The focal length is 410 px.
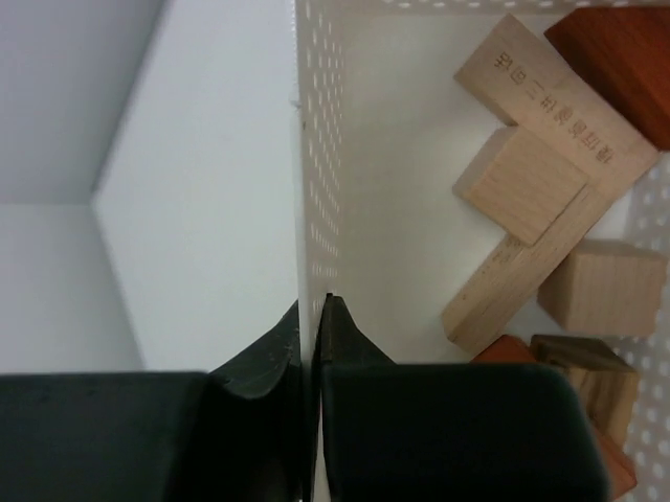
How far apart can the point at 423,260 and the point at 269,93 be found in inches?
7.90

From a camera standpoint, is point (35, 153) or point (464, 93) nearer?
point (464, 93)

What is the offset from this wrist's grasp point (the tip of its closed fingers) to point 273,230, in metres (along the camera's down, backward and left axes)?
(-0.036, -0.186, 0.046)

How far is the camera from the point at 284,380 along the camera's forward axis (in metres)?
0.074

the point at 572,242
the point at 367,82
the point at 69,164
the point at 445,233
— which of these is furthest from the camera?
the point at 69,164

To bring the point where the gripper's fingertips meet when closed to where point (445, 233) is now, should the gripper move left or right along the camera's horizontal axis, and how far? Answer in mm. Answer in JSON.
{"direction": "right", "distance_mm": 59}

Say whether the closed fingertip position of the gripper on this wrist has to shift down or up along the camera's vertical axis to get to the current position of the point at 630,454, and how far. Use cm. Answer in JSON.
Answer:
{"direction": "down", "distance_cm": 6.7}

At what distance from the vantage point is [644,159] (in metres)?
0.151

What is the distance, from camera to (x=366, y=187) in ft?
0.643

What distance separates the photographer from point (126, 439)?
0.031 m

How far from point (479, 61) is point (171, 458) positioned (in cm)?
16.6

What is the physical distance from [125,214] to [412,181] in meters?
0.485

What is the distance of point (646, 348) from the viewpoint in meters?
0.164

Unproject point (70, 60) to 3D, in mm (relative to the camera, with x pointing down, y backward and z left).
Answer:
(-235, -498, 329)

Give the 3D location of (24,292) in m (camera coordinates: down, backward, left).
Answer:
(0.060, -0.594, 0.460)

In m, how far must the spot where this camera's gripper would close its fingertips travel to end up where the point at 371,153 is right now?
0.079

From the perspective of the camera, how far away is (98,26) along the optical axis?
1.571 feet

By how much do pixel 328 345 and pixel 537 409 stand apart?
6.6 centimetres

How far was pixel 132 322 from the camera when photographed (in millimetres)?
574

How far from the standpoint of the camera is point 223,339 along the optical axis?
1.321 ft

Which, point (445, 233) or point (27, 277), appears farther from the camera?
point (27, 277)

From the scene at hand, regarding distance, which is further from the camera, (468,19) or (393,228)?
(393,228)

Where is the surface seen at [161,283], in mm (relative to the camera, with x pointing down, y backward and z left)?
(39, -490, 213)

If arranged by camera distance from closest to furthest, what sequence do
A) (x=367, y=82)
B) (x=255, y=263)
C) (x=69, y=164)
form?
(x=367, y=82)
(x=255, y=263)
(x=69, y=164)

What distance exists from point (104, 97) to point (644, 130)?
2.042ft

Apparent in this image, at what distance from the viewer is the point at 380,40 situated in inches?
6.90

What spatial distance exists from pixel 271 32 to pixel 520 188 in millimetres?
248
